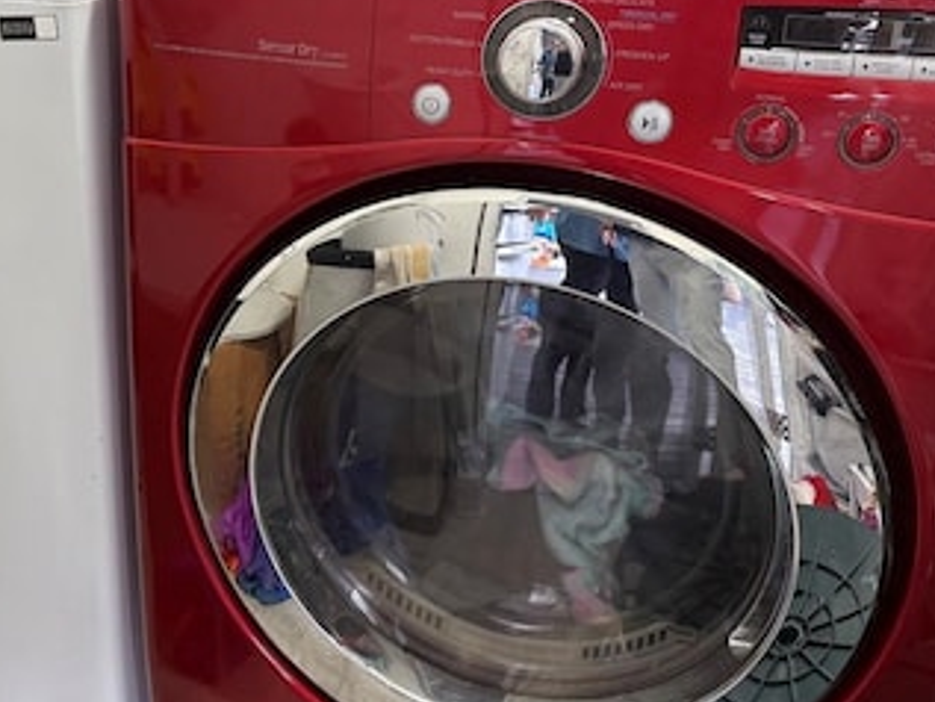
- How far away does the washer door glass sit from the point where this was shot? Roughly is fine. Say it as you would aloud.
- one hundred fifty-eight centimetres
